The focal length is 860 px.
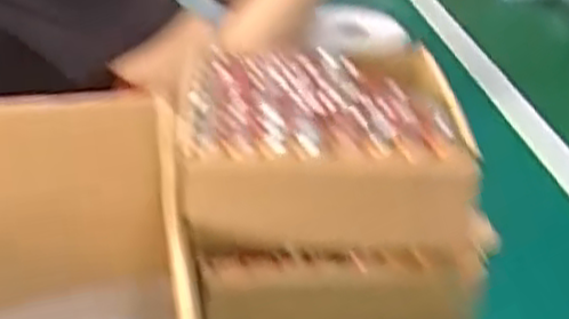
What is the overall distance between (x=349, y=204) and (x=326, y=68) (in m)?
0.130

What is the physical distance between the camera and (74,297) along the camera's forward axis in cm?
77.5

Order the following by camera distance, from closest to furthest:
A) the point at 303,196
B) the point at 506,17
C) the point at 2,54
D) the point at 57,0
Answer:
the point at 303,196 → the point at 57,0 → the point at 2,54 → the point at 506,17

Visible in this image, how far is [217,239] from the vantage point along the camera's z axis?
22.48 inches

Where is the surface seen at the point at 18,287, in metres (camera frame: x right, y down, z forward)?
(-0.230, 0.111, 0.758)

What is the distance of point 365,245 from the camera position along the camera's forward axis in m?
0.574

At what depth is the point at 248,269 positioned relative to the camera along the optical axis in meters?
0.570

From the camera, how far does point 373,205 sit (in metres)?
0.551

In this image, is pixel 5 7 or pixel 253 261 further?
pixel 5 7

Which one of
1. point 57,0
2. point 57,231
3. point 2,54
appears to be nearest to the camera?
point 57,231

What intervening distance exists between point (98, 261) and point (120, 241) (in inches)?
1.16

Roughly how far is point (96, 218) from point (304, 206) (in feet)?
0.793

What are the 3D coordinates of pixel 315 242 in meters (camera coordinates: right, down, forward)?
(0.021, 0.056, 0.572)

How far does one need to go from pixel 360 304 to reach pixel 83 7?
481mm

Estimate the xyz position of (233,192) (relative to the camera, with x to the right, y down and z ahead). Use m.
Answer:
(-0.032, 0.021, 0.546)

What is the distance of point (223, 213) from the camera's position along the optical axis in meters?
0.555

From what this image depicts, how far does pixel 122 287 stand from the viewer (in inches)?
30.56

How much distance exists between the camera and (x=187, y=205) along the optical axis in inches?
21.85

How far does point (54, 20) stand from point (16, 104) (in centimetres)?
24.0

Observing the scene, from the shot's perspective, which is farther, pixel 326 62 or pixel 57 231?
pixel 57 231

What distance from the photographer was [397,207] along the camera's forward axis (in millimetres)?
554

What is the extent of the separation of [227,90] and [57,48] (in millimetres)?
420

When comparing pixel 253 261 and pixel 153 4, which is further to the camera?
pixel 153 4
